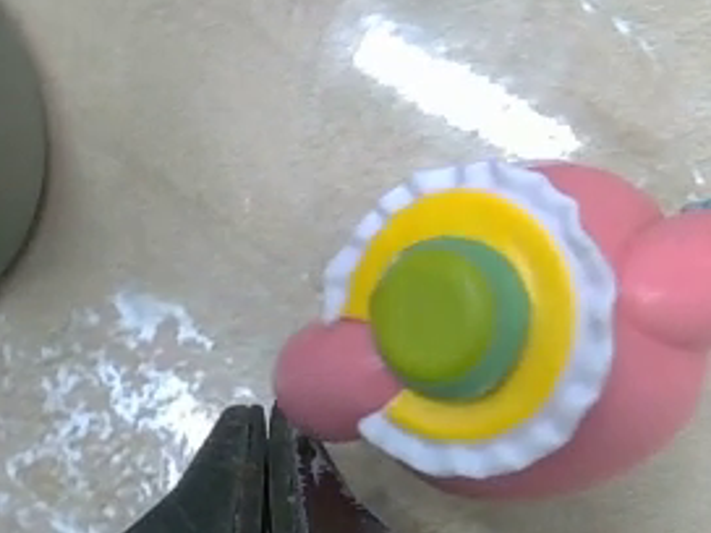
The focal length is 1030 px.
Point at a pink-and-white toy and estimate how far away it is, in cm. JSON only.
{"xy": [521, 325], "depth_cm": 10.0}
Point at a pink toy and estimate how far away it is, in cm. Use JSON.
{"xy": [707, 273], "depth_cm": 10.2}
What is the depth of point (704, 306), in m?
0.103
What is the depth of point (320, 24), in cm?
16.9
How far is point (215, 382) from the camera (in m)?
0.170
